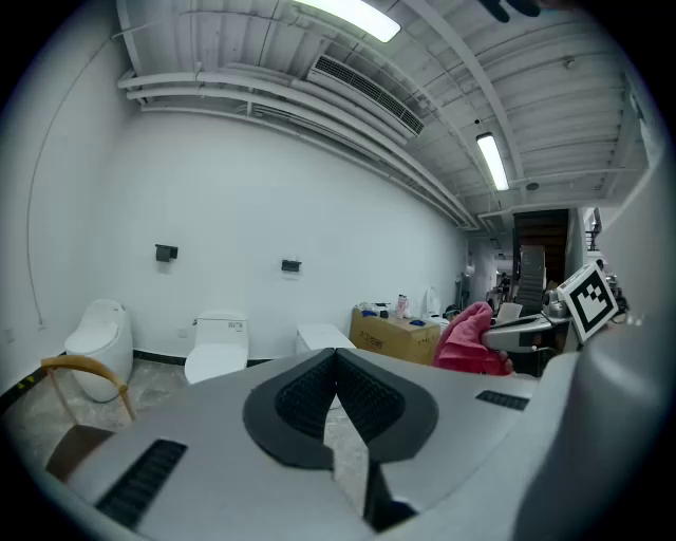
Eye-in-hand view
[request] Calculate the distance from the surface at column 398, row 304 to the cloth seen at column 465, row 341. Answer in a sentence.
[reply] distance from the surface at column 398, row 304 to the cloth seen at column 465, row 341 is roughly 5ft
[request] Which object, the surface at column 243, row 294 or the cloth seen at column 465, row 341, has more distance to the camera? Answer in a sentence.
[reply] Of the surface at column 243, row 294 and the cloth seen at column 465, row 341, the one farther from the camera is the surface at column 243, row 294.
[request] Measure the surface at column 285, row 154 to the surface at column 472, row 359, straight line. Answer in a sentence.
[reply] In the real scene, the surface at column 285, row 154 and the surface at column 472, row 359 are separated by 6ft, point to point.
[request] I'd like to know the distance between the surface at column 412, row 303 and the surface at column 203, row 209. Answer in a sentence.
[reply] As the crow flies, the surface at column 412, row 303 to the surface at column 203, row 209 is 10ft.
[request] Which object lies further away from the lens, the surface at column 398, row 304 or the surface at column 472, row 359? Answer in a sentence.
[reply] Of the pair the surface at column 398, row 304 and the surface at column 472, row 359, the one farther out is the surface at column 398, row 304.
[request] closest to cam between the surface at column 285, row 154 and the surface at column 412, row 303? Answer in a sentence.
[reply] Looking at the surface at column 285, row 154 and the surface at column 412, row 303, the camera sits closer to the surface at column 285, row 154.
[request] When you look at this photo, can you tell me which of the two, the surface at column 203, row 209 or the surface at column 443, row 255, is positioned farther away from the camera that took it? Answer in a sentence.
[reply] Between the surface at column 203, row 209 and the surface at column 443, row 255, the one lying at greater depth is the surface at column 443, row 255.
